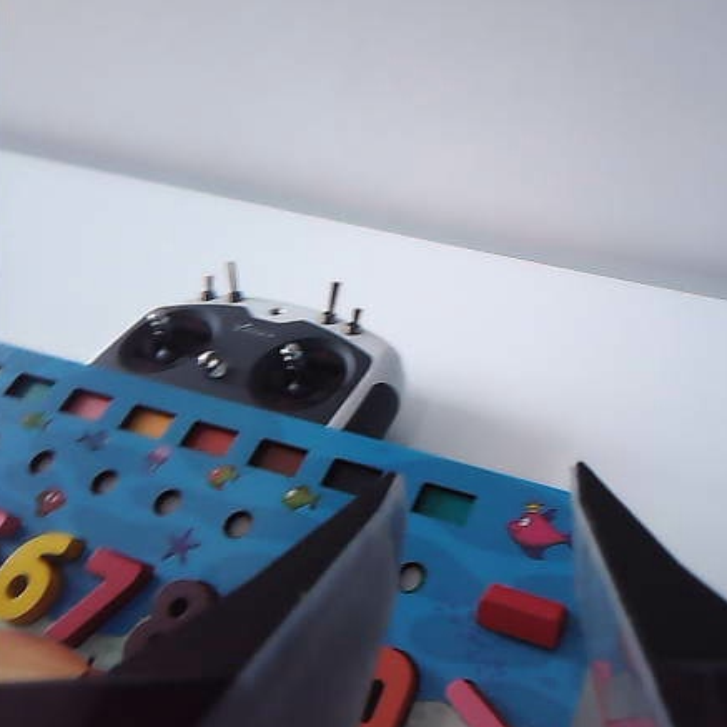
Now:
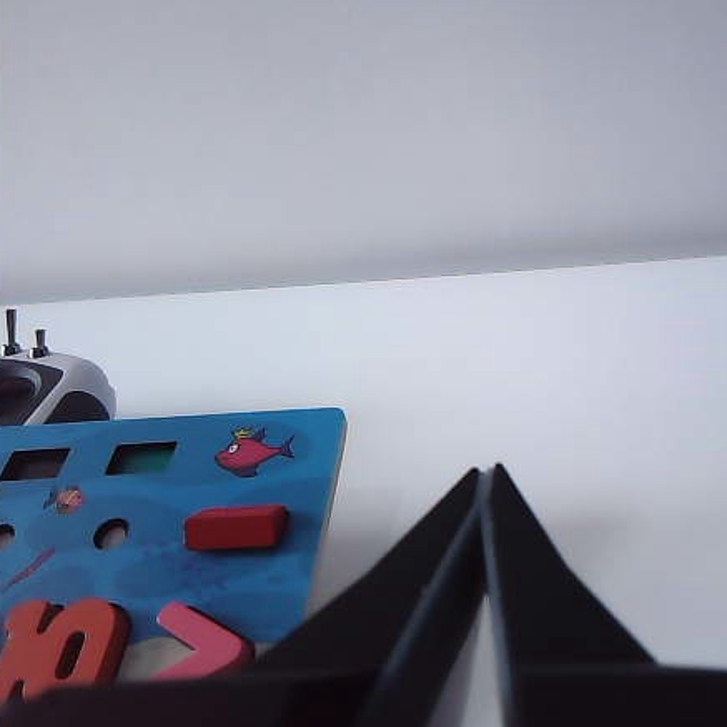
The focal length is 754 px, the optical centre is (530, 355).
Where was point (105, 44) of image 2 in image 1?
[449, 6]
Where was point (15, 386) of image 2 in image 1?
[329, 360]
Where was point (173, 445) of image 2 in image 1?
[473, 498]
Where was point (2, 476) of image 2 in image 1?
[323, 481]
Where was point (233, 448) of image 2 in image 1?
[525, 521]
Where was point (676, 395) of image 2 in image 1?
out of view
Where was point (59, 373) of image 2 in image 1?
[369, 359]
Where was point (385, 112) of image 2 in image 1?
[705, 128]
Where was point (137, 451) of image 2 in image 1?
[438, 492]
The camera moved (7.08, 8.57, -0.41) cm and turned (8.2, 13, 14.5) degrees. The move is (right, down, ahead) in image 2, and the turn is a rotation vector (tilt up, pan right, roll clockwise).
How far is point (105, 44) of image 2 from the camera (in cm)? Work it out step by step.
Match in image 1: (449, 6)
Lens distortion: small
Corrected for the turn = (449, 6) rotated by (-8.2, -13, -14.5) degrees = (205, 164)
Shift in y = 164 - 44 = 120 px
Pixels from centre = 164 - 355 = -191 px
Depth = (focal length × move down - pixels from centre × move ahead) / shift = (754 × 8.57 - (-191) × (-0.41)) / 120 = (6461.78 - 78.31) / 120 = 6383.47 / 120 = 53.2 cm
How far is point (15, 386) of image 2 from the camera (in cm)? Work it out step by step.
Match in image 1: (329, 360)
Lens distortion: small
Corrected for the turn = (329, 360) rotated by (-8.2, -13, -14.5) degrees = (150, 553)
Shift in y = 553 - 386 = 167 px
Pixels from centre = 553 - 355 = 198 px
Depth = (focal length × move down - pixels from centre × move ahead) / shift = (754 × 8.57 - 198 × (-0.41)) / 167 = (6461.78 - (-81.18)) / 167 = 6542.96 / 167 = 39.2 cm
